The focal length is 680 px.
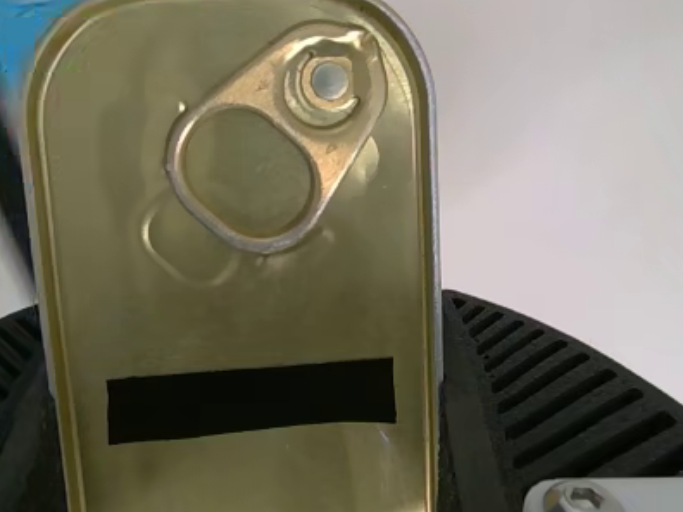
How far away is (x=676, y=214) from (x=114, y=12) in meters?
0.192

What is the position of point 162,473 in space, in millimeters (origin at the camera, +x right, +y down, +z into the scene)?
(-25, 30, 92)

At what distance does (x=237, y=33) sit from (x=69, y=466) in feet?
0.205

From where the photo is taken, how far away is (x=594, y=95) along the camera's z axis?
21.7 cm

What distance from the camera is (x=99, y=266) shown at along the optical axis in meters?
0.089

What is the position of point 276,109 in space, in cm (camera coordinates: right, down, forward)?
(-0.9, -1.9, 8.9)

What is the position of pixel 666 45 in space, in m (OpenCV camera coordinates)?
(0.102, -0.066, 0.218)

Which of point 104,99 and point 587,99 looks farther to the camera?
point 587,99

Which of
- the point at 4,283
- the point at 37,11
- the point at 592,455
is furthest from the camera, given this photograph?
the point at 4,283

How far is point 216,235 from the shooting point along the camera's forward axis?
0.296ft

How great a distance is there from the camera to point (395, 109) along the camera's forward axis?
91 mm

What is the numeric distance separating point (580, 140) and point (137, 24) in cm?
16.7

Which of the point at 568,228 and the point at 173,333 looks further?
the point at 568,228

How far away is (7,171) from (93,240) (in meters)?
0.149

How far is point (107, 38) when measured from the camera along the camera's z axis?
0.086 metres

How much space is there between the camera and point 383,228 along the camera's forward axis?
0.303 feet

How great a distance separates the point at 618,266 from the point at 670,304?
21 millimetres

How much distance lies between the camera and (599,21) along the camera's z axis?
0.711 feet

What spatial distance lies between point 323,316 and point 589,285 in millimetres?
151

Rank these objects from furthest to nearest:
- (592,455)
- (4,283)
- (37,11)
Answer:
(4,283)
(37,11)
(592,455)

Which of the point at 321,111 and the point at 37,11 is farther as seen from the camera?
the point at 37,11

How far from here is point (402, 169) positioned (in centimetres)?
9.2

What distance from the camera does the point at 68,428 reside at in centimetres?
9.0
